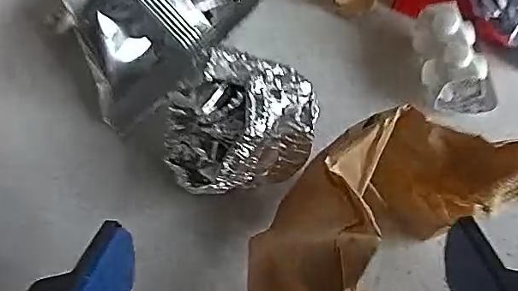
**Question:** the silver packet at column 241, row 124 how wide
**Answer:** 4.5cm

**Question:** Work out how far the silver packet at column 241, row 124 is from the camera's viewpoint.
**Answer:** 14.5cm

